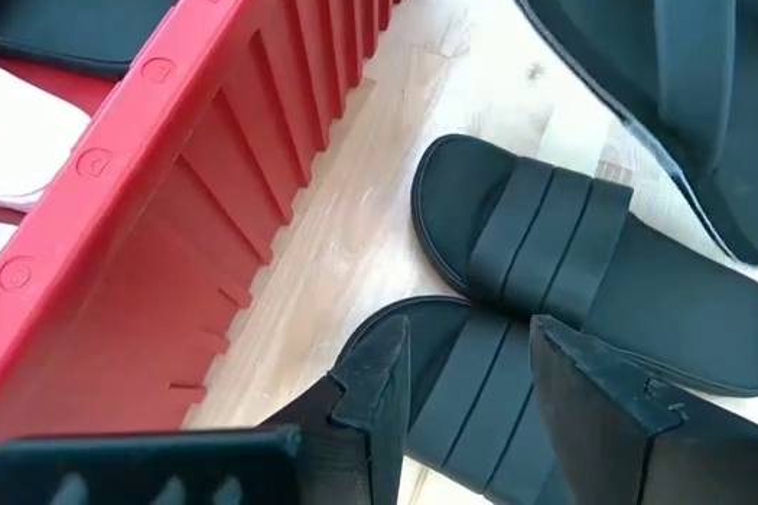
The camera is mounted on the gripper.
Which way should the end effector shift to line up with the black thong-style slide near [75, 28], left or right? Left.
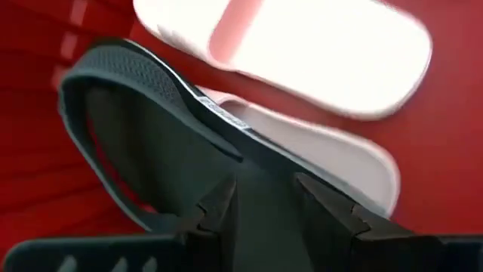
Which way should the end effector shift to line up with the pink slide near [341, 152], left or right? Right.
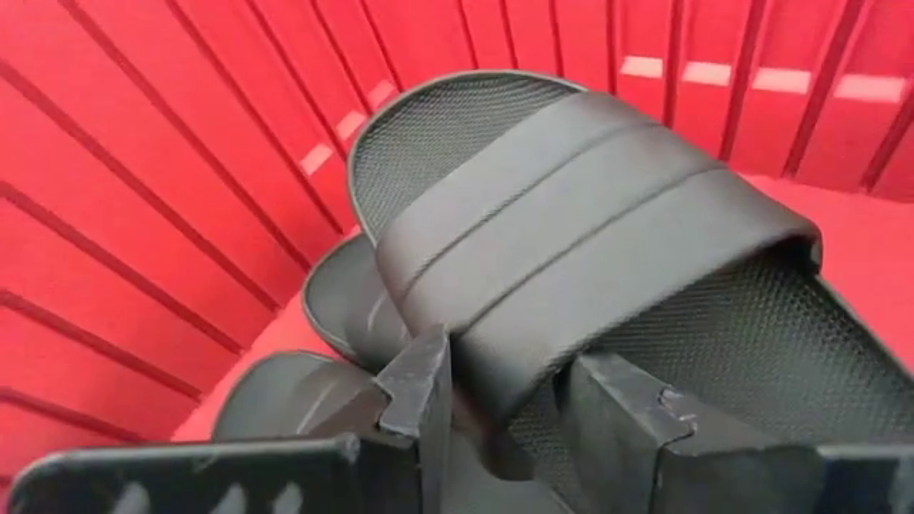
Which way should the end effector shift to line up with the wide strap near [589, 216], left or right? Right.
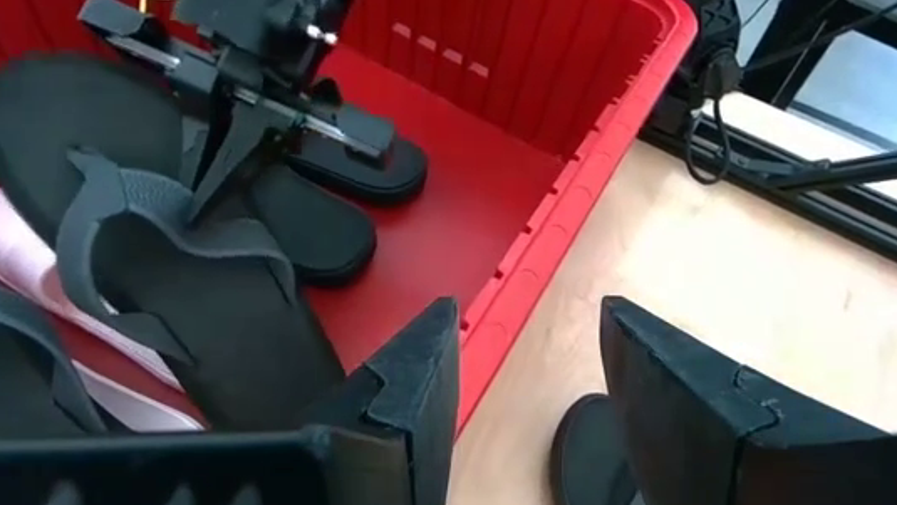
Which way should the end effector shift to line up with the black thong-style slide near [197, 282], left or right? Left.
